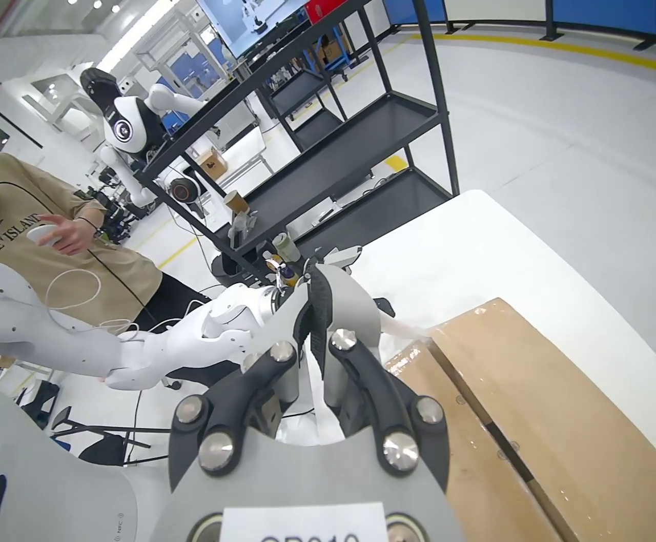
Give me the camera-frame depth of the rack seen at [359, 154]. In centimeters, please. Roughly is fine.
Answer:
76 centimeters.
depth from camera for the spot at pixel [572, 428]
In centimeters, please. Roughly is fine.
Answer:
22 centimeters.
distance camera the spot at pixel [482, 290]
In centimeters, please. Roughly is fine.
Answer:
50 centimeters.
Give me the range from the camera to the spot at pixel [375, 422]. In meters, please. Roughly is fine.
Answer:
0.06 meters.
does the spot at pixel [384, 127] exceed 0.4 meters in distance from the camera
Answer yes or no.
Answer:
Yes.
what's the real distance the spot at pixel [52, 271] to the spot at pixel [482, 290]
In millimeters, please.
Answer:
993 millimeters.
